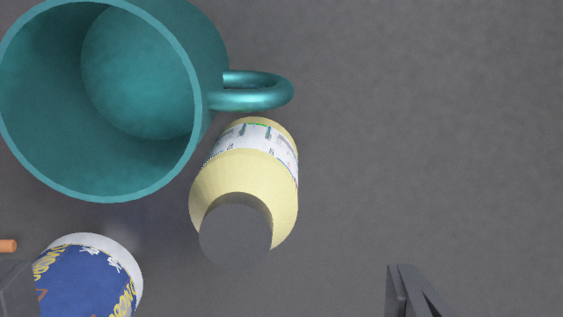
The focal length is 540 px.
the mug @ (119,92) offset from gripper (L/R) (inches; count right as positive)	-3
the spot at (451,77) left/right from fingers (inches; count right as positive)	+4
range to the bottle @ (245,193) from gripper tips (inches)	4
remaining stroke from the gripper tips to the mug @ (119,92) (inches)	7
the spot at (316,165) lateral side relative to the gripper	right
